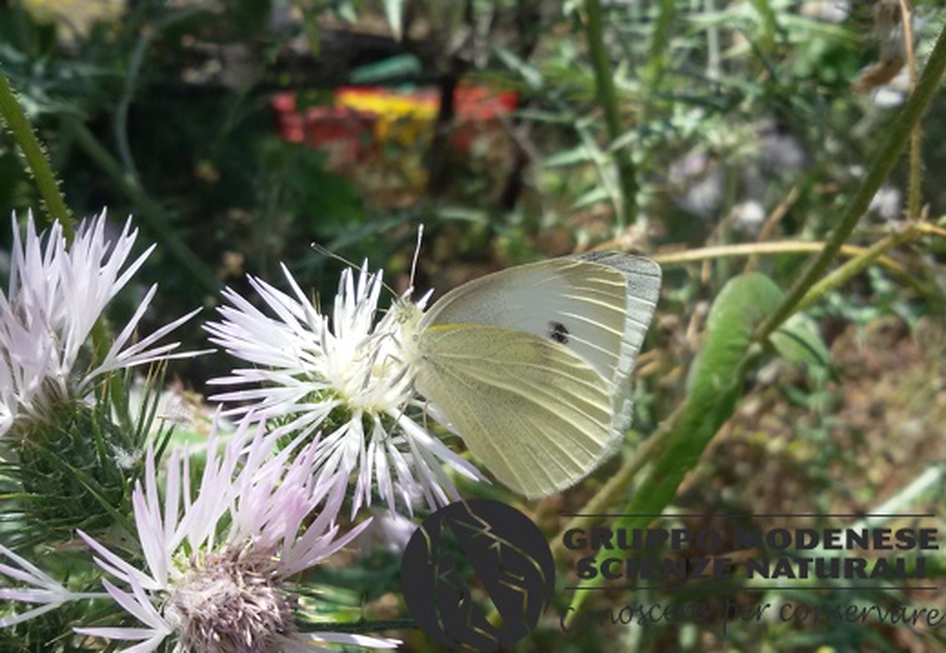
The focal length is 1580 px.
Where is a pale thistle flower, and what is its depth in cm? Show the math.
Location: (337, 388)
Opposite edges: (228, 290), (450, 497)
Apparent size = sqrt((450 - 228)**2 + (497 - 290)**2) = 304 px
Physical size ~ 3.4 cm
Distance = focal length * physical size / apparent size = 1580 * 3.4 / 304 = 17.7 cm
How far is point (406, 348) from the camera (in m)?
0.187
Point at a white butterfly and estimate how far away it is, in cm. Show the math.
Location: (537, 364)
Opposite edges: (457, 431), (654, 262)
Apparent size = sqrt((654 - 457)**2 + (431 - 262)**2) = 260 px
Physical size ~ 3.2 cm
Distance = focal length * physical size / apparent size = 1580 * 3.2 / 260 = 19.4 cm
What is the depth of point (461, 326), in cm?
19.0
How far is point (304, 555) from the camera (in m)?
0.163
